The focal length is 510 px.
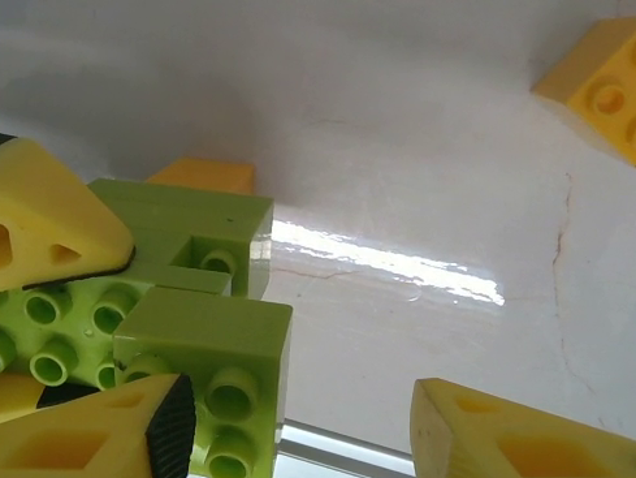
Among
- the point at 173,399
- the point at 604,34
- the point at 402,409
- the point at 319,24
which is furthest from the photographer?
the point at 402,409

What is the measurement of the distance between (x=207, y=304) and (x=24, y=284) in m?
0.040

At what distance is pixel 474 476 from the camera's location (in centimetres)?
6.6

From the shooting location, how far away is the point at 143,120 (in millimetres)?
207

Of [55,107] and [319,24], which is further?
[55,107]

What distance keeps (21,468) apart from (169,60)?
0.168 m

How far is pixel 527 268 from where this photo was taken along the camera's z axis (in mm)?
211

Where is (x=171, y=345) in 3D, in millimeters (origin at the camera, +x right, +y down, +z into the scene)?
(-27, 19, 93)

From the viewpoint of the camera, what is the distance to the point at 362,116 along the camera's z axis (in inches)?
7.74

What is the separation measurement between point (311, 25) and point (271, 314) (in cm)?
12.6

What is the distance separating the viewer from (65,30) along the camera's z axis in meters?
0.197

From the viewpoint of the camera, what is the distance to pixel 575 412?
0.232 metres

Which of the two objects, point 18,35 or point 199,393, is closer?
point 199,393

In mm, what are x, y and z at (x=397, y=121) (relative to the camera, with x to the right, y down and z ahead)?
(30, -45, 196)

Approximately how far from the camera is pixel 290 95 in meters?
0.197

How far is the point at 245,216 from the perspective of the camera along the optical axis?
15.5 cm

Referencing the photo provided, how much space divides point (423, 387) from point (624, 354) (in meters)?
0.172

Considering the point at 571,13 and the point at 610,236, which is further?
the point at 610,236

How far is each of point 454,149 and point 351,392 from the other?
0.121m

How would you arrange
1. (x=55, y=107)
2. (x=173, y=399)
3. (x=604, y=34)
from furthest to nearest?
(x=55, y=107) → (x=604, y=34) → (x=173, y=399)

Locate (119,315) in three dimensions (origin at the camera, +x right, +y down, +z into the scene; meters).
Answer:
(-0.046, 0.018, 0.116)

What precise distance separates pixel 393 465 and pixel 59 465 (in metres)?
0.213

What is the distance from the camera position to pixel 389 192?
0.676 feet
